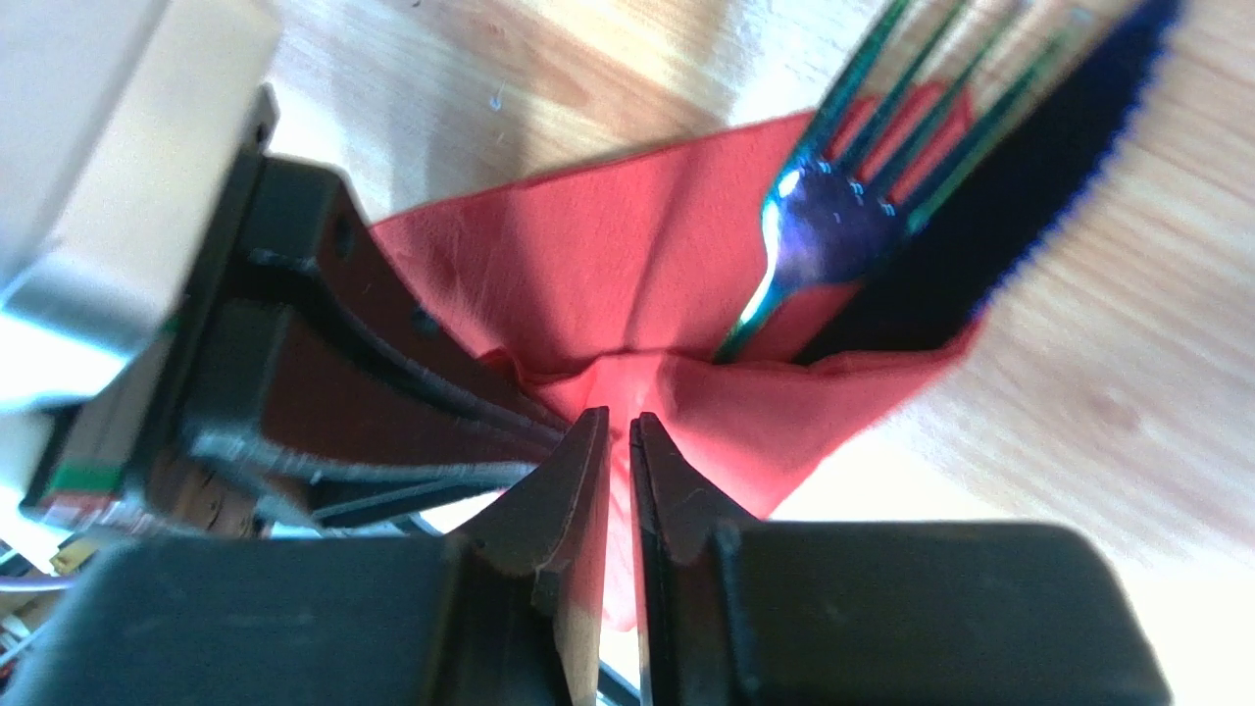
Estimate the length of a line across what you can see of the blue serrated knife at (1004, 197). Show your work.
Real size ≈ 1.5 cm
Endpoints: (974, 168), (1045, 235)
Size in pixels = √((1045 - 974)² + (235 - 168)²) = 98 px
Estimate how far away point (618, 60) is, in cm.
11.8
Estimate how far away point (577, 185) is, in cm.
13.9
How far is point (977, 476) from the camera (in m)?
0.128
